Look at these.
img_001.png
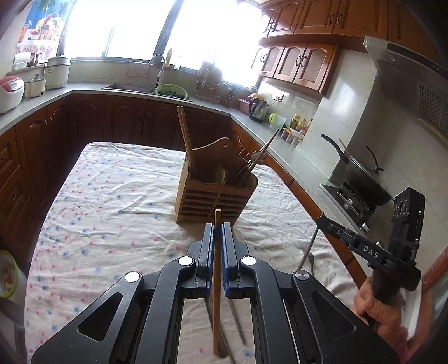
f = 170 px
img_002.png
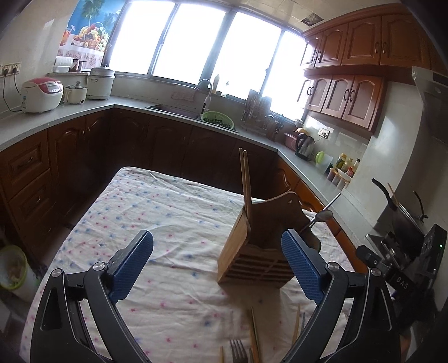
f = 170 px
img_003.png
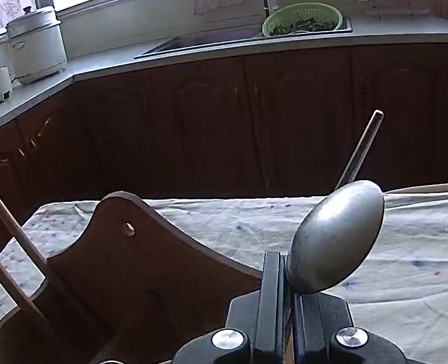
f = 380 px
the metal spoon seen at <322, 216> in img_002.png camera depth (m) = 0.261
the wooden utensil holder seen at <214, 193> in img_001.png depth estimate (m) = 0.338
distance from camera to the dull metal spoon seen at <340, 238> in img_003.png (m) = 0.094
